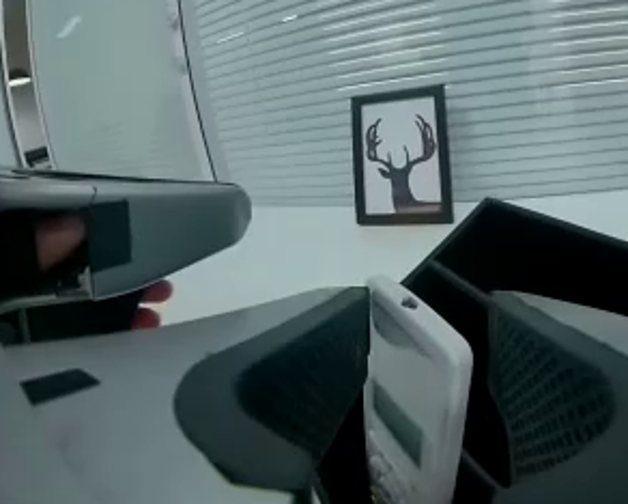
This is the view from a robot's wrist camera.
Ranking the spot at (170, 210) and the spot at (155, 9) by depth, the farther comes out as the spot at (155, 9).
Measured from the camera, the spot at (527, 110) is 36.4 cm away.
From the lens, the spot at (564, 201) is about 38.7 cm away.
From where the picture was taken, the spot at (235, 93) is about 63.1 cm away.
